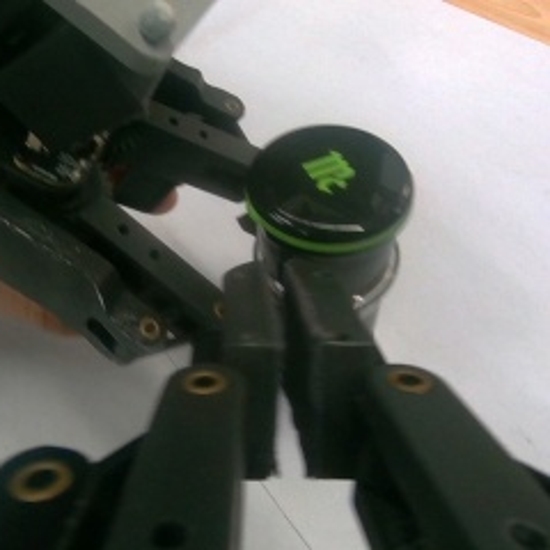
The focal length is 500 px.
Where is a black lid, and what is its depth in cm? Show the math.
Pixel: (331, 184)
Edges: (248, 190), (411, 190)
Apparent span = 411 - 248 = 163 px
True span ≈ 3.8 cm
Depth = focal length · true span / apparent span = 500 · 3.8 / 163 = 11.7 cm
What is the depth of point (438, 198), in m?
0.249
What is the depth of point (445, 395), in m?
0.067
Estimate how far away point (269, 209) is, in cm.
11.6
